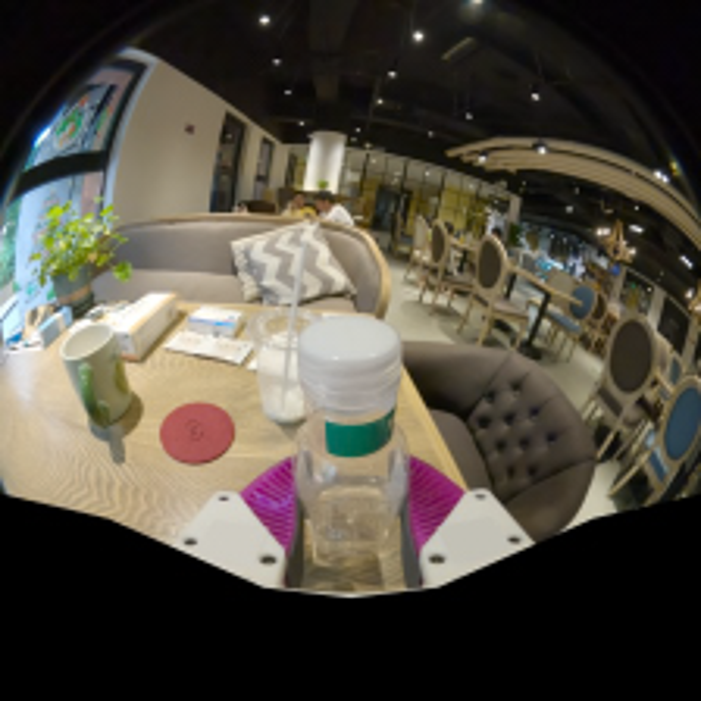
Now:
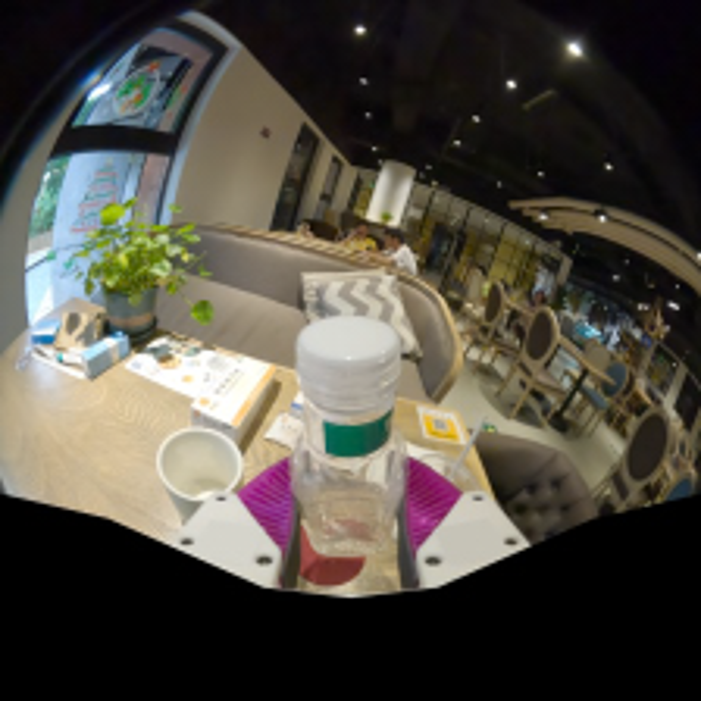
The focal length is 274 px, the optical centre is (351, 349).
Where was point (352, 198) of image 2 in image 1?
[288, 175]
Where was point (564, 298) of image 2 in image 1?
[519, 236]
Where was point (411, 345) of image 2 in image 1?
[342, 284]
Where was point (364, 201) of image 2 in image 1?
[300, 175]
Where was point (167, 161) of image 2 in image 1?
[101, 175]
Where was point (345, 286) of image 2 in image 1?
[270, 241]
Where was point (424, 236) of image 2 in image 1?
[364, 197]
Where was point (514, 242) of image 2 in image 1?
[458, 189]
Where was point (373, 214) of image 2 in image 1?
[310, 184]
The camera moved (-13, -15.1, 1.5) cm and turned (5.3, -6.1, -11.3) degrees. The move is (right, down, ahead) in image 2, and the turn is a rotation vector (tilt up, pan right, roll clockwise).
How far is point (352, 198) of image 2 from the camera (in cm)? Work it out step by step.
Match in image 1: (288, 175)
Lens distortion: too large to triangulate
Depth by eye: about 571.8 cm
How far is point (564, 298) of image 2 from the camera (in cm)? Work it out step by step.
Match in image 1: (519, 236)
Lens distortion: too large to triangulate
Depth by eye: about 481.0 cm
